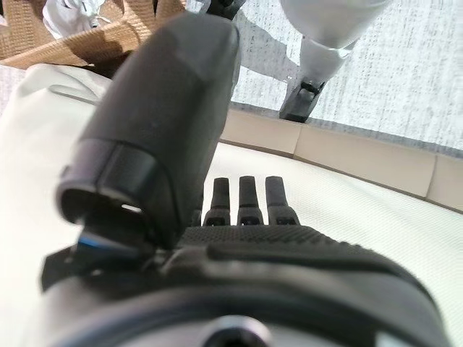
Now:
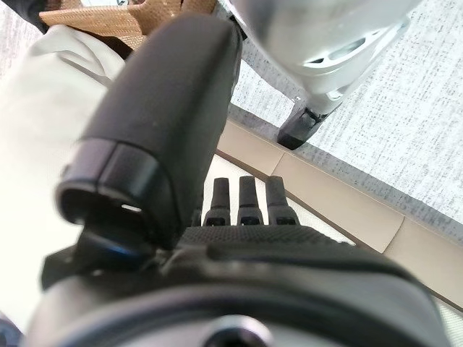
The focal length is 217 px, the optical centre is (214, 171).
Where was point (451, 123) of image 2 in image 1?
[441, 61]
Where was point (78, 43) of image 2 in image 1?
[63, 76]
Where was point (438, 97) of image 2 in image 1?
[422, 40]
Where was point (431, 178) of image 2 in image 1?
[438, 119]
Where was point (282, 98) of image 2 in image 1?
[274, 82]
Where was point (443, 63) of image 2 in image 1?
[418, 7]
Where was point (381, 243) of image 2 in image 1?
[422, 188]
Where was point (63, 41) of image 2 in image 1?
[47, 77]
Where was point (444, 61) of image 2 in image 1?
[419, 6]
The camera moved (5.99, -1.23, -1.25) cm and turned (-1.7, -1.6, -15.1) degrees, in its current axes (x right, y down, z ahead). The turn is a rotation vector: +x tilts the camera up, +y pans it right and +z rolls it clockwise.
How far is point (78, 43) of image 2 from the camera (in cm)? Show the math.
Match in image 1: (63, 76)
Lens distortion: small
With the camera's turn undone = (63, 76) rotated by (1.7, 1.6, 15.1) degrees = (100, 35)
Parallax in x = 100 - 78 = 22 px
Pixels from centre = 100 - 214 = -114 px
Depth = (focal length · move right - pixels from centre · move ahead) / parallax = (217 · 5.99 - (-114) · (-1.25)) / 22 = (1299.83 - 142.5) / 22 = 1157.33 / 22 = 52.6 cm
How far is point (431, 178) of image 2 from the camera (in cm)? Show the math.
Match in image 1: (438, 119)
Lens distortion: small
With the camera's turn undone = (438, 119) rotated by (1.7, 1.6, 15.1) degrees = (459, 174)
Parallax in x = 459 - 431 = 28 px
Pixels from centre = 459 - 214 = 245 px
Depth = (focal length · move right - pixels from centre · move ahead) / parallax = (217 · 5.99 - 245 · (-1.25)) / 28 = (1299.83 - (-306.25)) / 28 = 1606.08 / 28 = 57.4 cm
